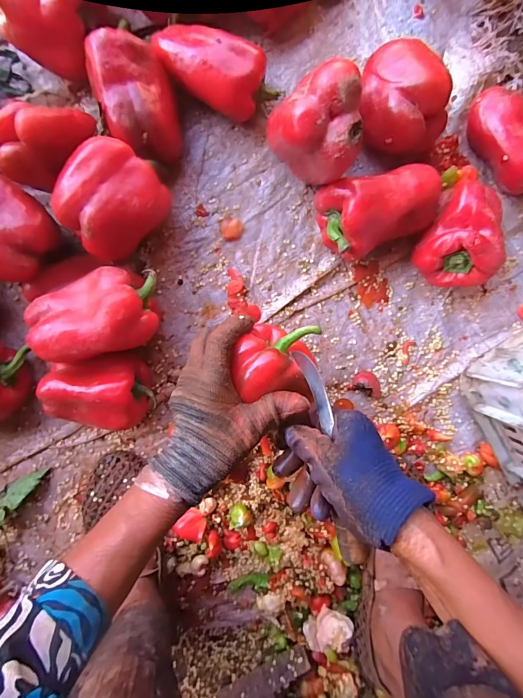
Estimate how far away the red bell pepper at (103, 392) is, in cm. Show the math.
Edge pixels: (36, 397), (151, 379)
Real size ≈ 13.2 cm
Apparent size = √((151 − 36)² + (397 − 379)²) = 116 px
Focal length ≈ 360 px
Distance = focal length × real size / apparent size = 360 × 13.2 / 116 = 41.0 cm
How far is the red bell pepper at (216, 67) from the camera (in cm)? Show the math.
Edge pixels: (152, 36), (260, 90)
Real size ≈ 13.0 cm
Apparent size = √((260 − 152)² + (90 − 36)²) = 121 px
Distance = focal length × real size / apparent size = 360 × 13.0 / 121 = 38.7 cm
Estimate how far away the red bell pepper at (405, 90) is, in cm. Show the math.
Edge pixels: (404, 38), (404, 156)
Real size ≈ 12.7 cm
Apparent size = 156 − 38 = 118 px
Distance = focal length × real size / apparent size = 360 × 12.7 / 118 = 38.7 cm
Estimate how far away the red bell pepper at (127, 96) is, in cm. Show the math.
Edge pixels: (111, 28), (160, 161)
Real size ≈ 15.2 cm
Apparent size = √((160 − 111)² + (161 − 28)²) = 142 px
Distance = focal length × real size / apparent size = 360 × 15.2 / 142 = 38.5 cm
